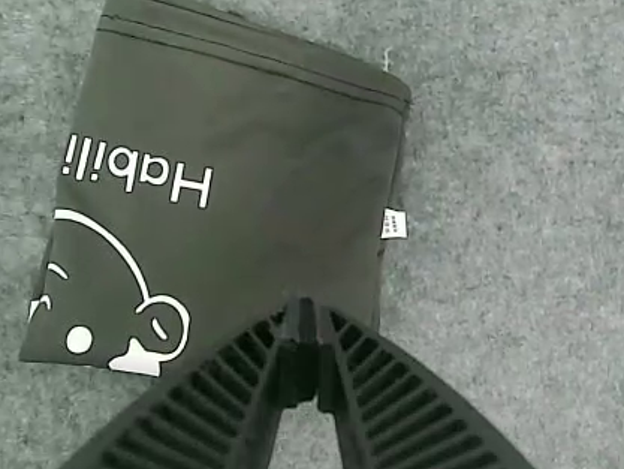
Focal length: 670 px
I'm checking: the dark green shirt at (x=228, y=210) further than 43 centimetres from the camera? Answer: no
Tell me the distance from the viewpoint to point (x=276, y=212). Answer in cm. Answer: 32.8 centimetres
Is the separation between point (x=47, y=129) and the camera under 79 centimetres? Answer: yes
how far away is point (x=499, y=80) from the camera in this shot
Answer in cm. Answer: 39.1 centimetres
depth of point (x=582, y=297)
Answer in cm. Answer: 39.1 centimetres
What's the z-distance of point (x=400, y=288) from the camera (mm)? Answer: 361 millimetres
